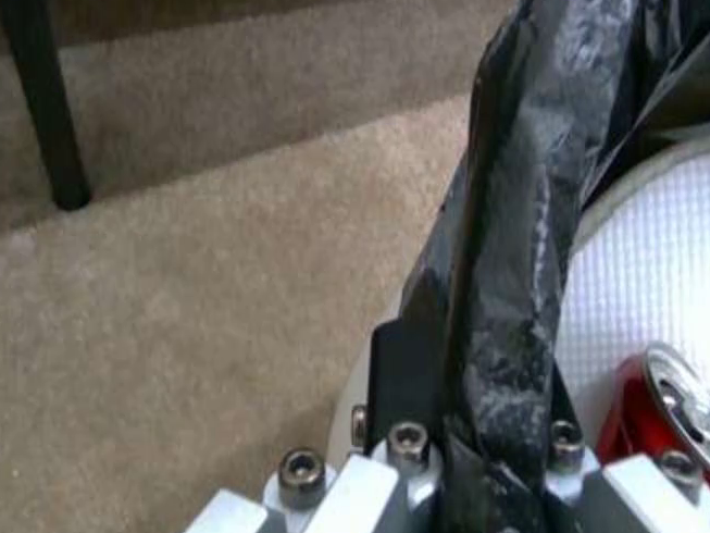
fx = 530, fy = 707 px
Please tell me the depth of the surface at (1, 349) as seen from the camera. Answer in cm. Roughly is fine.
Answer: around 42 cm
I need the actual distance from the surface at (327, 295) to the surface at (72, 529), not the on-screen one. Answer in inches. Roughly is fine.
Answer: around 10 in
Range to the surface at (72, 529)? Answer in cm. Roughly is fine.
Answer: around 39 cm
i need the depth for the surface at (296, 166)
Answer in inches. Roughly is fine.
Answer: around 21 in
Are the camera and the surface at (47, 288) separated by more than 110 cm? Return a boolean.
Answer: false
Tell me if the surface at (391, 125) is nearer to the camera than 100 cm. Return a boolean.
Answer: true
